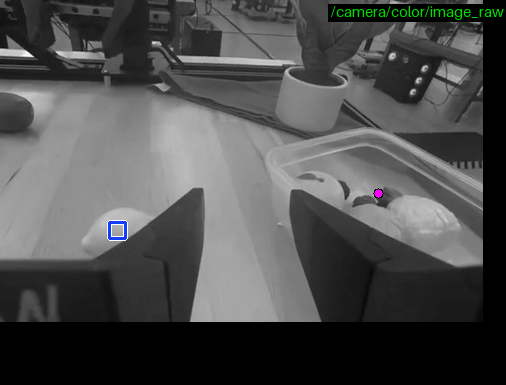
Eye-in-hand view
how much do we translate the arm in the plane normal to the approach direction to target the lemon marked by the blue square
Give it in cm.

8.6 cm left, then 7.3 cm down

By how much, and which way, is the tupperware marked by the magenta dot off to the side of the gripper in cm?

16.1 cm right

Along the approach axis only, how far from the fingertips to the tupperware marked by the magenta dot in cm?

17.8 cm

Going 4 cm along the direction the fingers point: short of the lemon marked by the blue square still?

Yes

